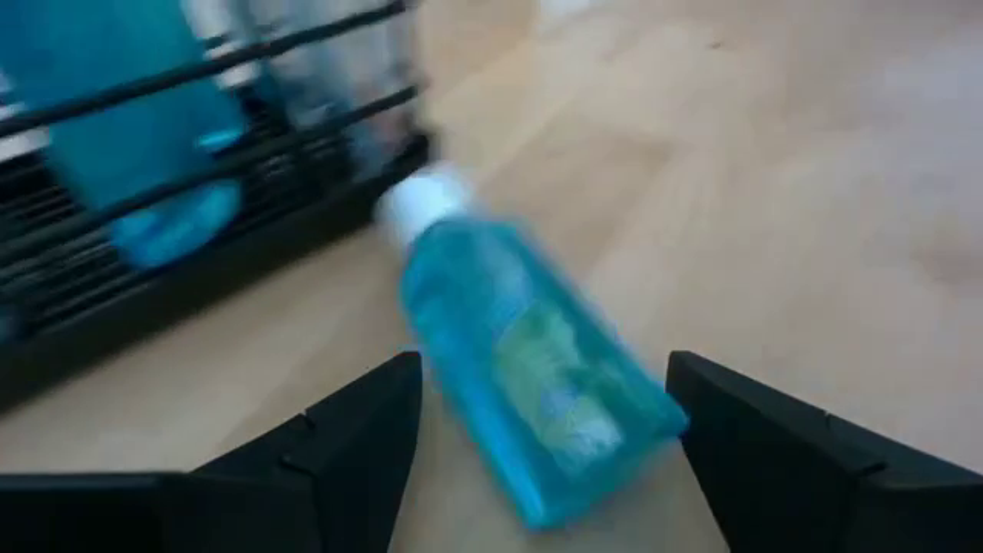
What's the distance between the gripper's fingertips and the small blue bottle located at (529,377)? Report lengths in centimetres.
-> 1.6 centimetres
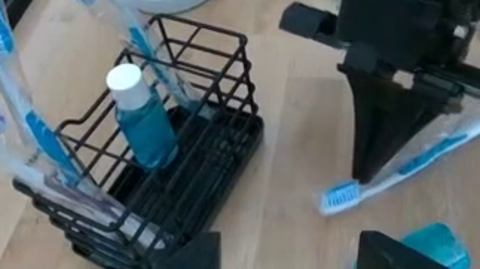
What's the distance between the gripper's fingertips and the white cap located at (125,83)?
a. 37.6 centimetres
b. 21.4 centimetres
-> b
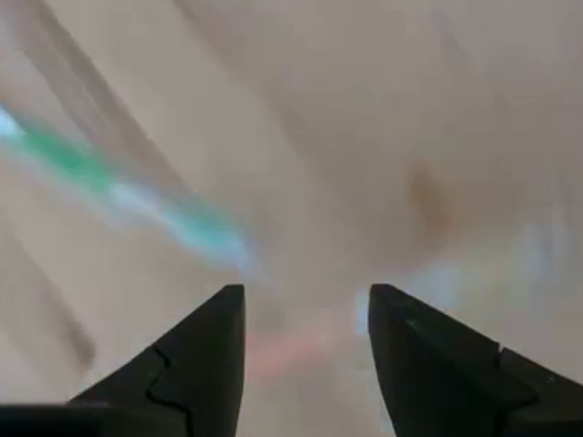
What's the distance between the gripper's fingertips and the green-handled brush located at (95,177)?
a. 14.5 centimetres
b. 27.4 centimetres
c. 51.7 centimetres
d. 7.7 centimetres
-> a
